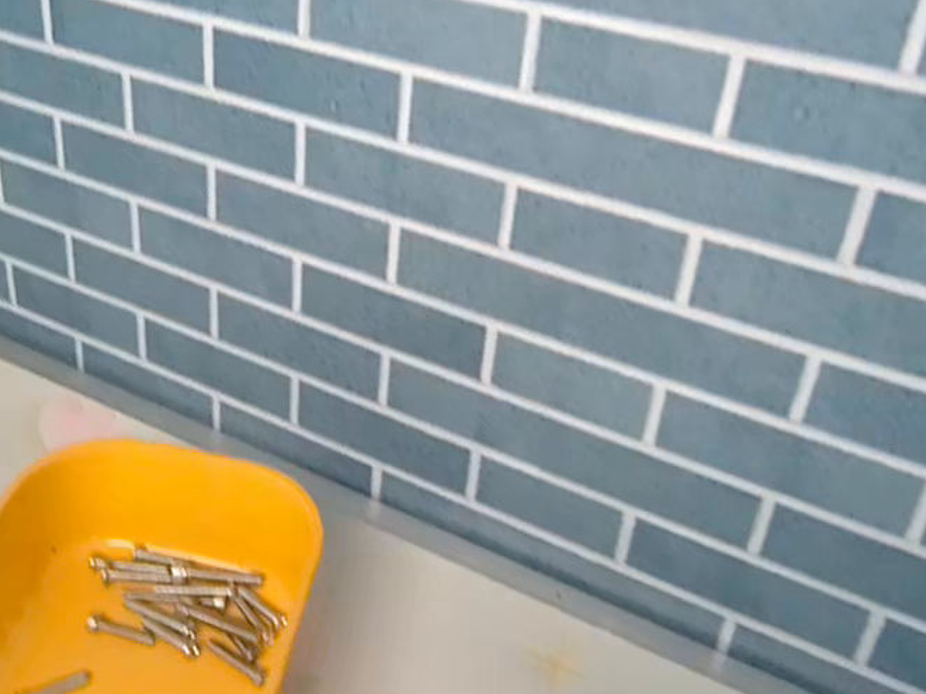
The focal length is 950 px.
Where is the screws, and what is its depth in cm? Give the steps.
Location: (194, 611)
Edge pixels: (90, 560), (276, 637)
Span in the image = √((276 - 90)² + (637 - 560)²) = 201 px
Actual span ≈ 11.5 cm
Depth = focal length × actual span / span in the image = 950 × 11.5 / 201 = 54.4 cm
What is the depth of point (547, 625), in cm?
53.1
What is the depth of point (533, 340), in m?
0.529
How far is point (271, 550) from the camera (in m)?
0.535
